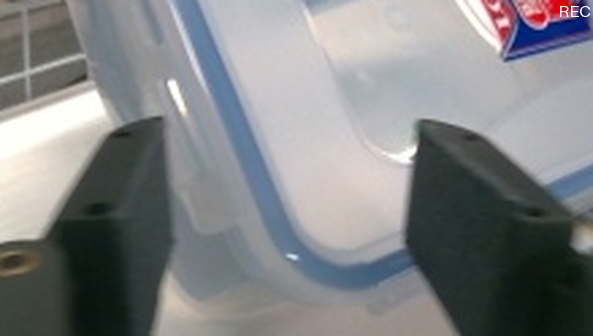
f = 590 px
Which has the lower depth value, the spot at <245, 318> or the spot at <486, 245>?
the spot at <486, 245>
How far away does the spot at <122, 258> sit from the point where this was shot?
roughly 8.0 centimetres
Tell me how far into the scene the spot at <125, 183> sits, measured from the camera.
roughly 8.9 centimetres
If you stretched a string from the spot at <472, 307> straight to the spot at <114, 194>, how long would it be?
roughly 5.8 centimetres
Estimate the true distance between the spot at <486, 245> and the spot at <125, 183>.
roughly 5.5 centimetres
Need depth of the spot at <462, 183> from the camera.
roughly 9.8 centimetres
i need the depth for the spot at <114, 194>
roughly 8.6 centimetres
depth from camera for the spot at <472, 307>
roughly 9.3 centimetres
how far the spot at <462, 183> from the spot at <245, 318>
roughly 29.9 centimetres
